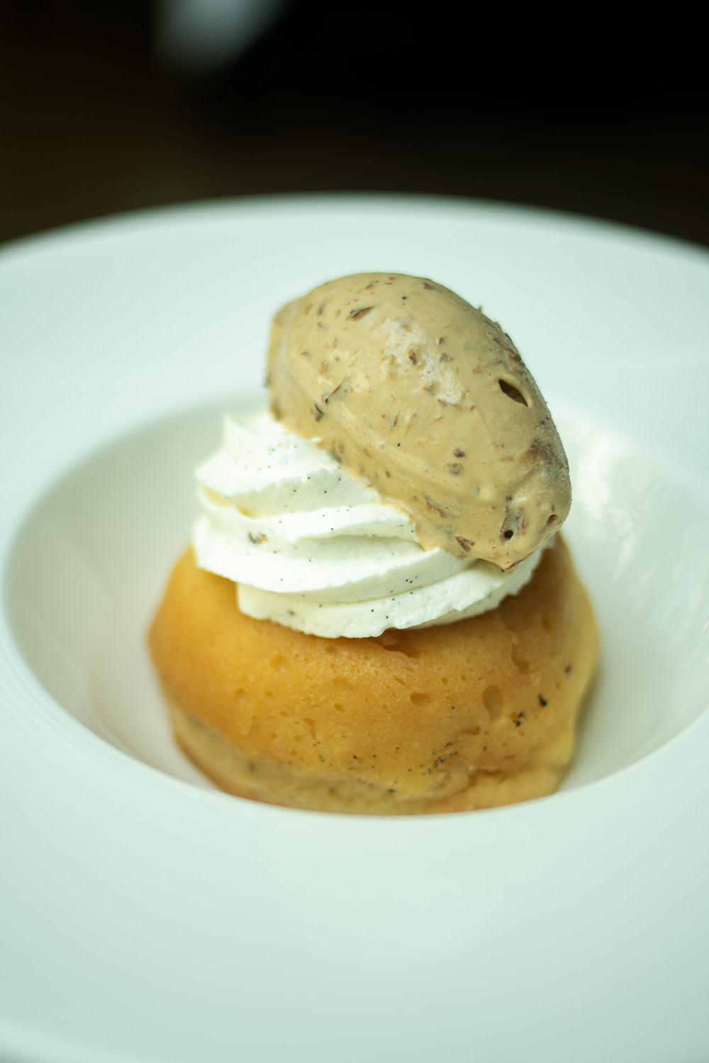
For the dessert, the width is 6 centimetres.
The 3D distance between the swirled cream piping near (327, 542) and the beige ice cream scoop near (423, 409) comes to 3 centimetres.
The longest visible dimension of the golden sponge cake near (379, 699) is 7 centimetres.
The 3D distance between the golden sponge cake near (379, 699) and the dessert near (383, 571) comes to 2 centimetres.
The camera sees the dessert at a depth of 22 centimetres.
